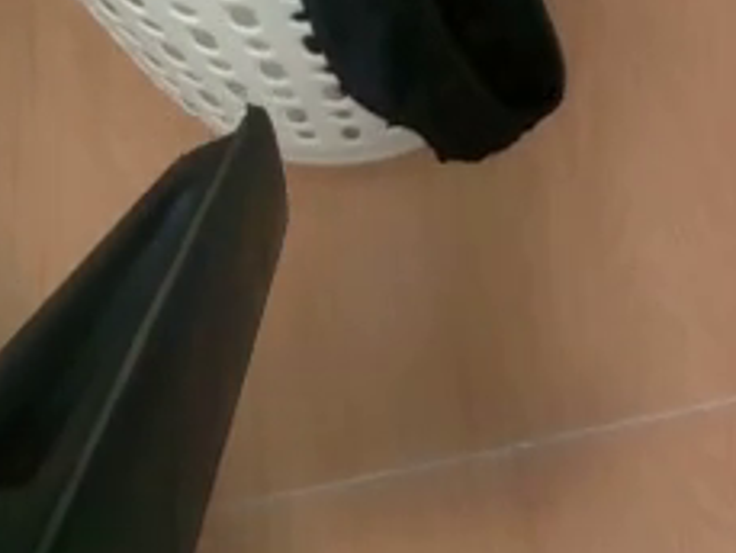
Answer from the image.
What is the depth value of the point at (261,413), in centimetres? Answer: 76.6
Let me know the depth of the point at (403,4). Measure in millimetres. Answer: 451
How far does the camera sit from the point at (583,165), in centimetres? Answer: 79.4
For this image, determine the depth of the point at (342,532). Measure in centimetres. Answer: 72.5
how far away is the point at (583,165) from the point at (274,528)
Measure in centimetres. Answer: 34.5
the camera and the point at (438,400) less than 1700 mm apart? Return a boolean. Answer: true
